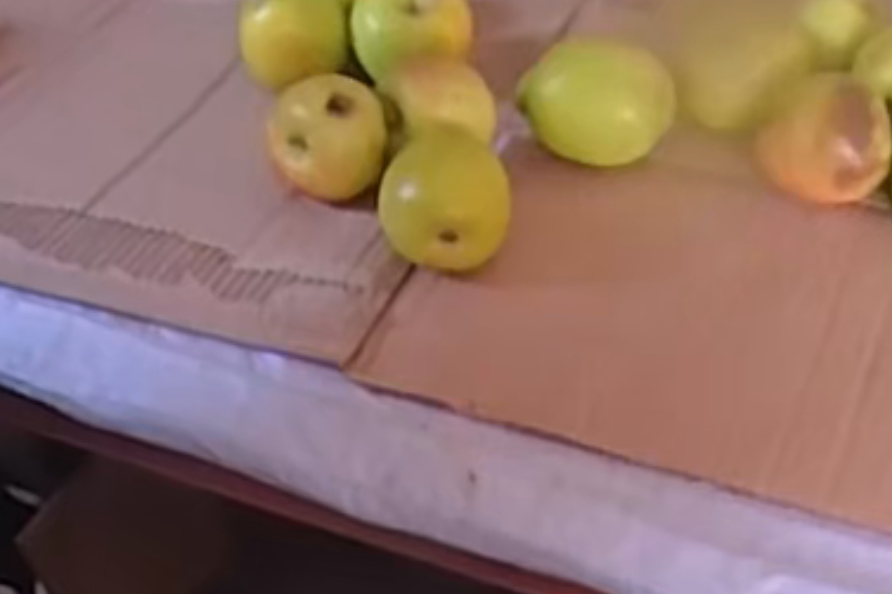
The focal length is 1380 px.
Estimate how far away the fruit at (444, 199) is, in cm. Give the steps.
Edge pixels: (444, 127), (444, 272)
Real size ≈ 6.6 cm
Apparent size = 272 − 127 = 145 px
Depth = focal length × real size ÷ apparent size = 1380 × 6.6 ÷ 145 = 62.8 cm
